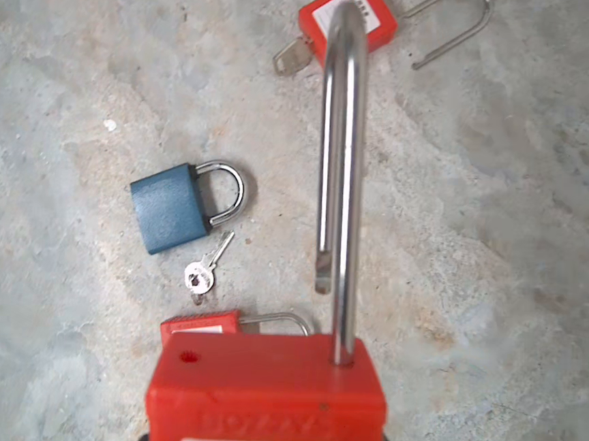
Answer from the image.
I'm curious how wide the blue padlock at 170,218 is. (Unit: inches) Something like 1.7 in.
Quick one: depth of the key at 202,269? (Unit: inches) The camera is 11.4 in from the key at 202,269.
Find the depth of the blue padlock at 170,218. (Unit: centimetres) The depth is 27.8 cm.
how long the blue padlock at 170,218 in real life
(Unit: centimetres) I'd put the blue padlock at 170,218 at 6.9 cm.
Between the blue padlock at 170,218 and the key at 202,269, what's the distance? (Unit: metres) Best guess: 0.037 m.
